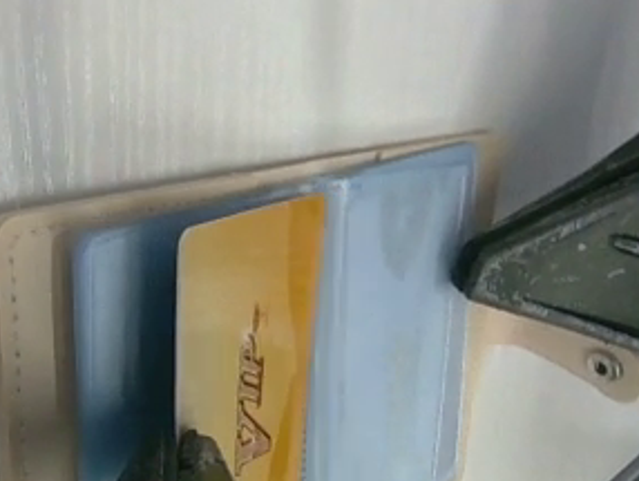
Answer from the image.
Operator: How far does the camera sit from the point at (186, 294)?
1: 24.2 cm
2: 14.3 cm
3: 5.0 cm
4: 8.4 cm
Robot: 2: 14.3 cm
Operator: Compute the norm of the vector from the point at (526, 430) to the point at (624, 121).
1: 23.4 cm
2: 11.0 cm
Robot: 2: 11.0 cm
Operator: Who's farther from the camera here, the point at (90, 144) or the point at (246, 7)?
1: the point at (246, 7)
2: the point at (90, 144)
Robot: 1: the point at (246, 7)
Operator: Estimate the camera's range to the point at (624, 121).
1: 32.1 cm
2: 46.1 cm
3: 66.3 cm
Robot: 1: 32.1 cm
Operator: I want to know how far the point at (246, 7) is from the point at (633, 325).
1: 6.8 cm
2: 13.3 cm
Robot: 2: 13.3 cm
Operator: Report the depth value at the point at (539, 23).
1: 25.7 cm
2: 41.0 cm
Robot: 1: 25.7 cm
